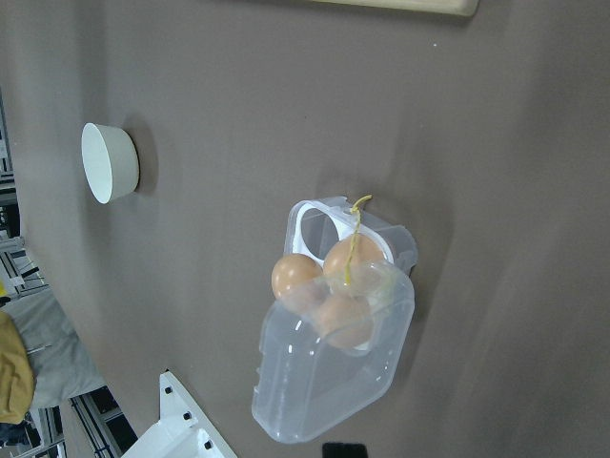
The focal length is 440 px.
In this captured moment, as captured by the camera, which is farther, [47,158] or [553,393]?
[47,158]

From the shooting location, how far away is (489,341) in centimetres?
28.8

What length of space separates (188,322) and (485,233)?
0.478 metres

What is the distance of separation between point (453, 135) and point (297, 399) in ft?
0.603

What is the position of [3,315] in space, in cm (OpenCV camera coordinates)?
(-99.5, 28.8, 144.3)

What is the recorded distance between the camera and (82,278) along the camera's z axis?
1040mm

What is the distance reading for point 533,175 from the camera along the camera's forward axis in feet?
0.813

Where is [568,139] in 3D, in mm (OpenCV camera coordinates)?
(138, -46, 231)

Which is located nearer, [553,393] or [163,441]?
[553,393]

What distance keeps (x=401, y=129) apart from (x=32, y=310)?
1.590 m

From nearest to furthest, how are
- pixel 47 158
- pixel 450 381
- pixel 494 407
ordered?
pixel 494 407 < pixel 450 381 < pixel 47 158

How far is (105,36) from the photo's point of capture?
0.653 m

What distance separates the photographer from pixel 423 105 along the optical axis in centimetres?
28.9

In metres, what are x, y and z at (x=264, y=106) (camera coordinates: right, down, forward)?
(-0.039, -0.113, 0.412)

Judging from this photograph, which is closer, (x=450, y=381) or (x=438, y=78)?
(x=438, y=78)

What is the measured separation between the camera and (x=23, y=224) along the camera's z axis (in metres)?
1.490

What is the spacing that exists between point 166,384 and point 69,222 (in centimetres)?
53.0

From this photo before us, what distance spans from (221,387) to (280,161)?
0.349 meters

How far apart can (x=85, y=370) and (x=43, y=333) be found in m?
0.187

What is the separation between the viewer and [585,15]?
0.215 metres

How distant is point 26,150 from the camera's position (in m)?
1.230

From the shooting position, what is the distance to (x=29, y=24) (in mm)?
953

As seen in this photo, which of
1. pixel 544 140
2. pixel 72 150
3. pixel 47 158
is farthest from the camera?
pixel 47 158
